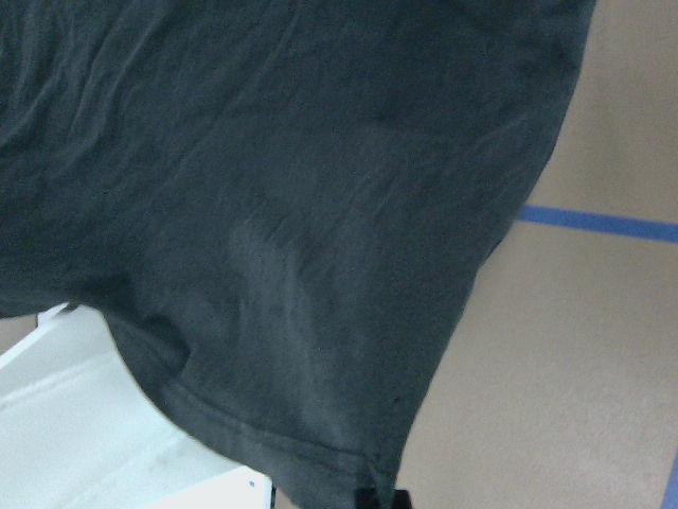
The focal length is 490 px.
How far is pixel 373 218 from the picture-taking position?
291mm

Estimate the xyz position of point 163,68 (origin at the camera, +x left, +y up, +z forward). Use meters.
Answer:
(0.126, 0.131, 0.349)

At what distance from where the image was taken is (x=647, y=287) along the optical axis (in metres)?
0.271

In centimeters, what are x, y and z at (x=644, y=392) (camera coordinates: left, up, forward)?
(-17.4, -8.0, 28.0)

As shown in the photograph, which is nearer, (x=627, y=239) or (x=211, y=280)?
(x=627, y=239)

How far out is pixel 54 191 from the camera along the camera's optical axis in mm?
370

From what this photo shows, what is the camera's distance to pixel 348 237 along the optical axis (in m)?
0.295

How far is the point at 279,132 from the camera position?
1.043 ft

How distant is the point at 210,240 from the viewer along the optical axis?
1.085 ft

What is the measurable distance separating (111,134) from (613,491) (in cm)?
41.4

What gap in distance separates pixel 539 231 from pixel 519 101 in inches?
3.01

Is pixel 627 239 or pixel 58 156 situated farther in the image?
pixel 58 156

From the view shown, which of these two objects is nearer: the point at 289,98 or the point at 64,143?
the point at 289,98

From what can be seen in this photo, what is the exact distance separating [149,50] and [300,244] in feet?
0.609

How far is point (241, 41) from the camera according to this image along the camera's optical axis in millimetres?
327

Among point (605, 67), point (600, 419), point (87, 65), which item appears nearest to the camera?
point (605, 67)

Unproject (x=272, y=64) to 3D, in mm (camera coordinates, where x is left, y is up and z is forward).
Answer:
(44, 123, 319)

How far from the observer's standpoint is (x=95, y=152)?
0.368 metres

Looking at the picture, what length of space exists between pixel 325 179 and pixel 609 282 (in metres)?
0.176

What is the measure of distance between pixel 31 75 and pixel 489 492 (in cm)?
46.5

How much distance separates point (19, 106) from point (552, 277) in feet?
1.376

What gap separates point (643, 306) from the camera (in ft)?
0.897

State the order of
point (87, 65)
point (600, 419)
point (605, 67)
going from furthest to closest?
point (87, 65) > point (600, 419) > point (605, 67)
